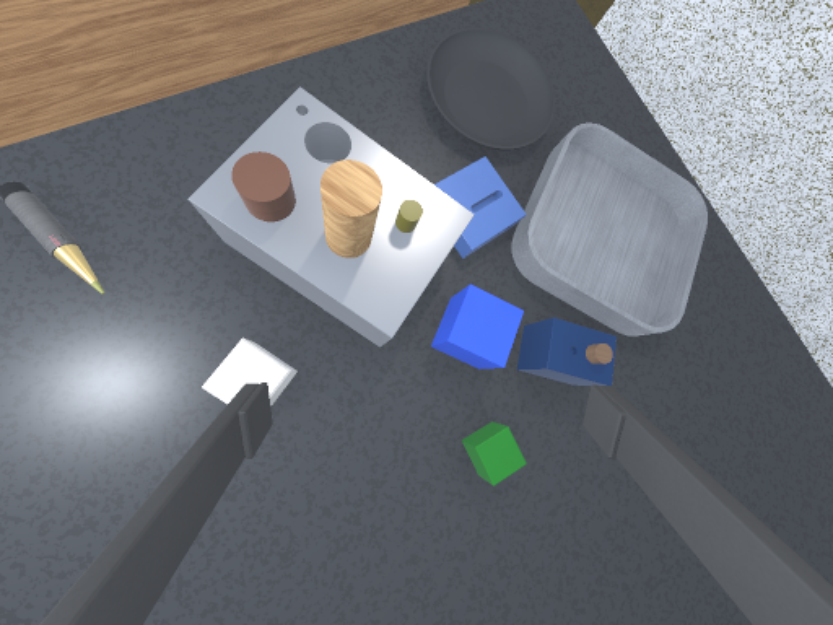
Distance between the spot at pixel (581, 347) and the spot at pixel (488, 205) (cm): 15
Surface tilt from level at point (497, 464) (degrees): 1
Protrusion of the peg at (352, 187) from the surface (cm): 6
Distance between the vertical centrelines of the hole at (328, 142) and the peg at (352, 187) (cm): 7
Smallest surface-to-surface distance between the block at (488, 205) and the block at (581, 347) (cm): 9
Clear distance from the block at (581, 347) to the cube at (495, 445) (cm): 5
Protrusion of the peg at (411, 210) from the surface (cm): 2
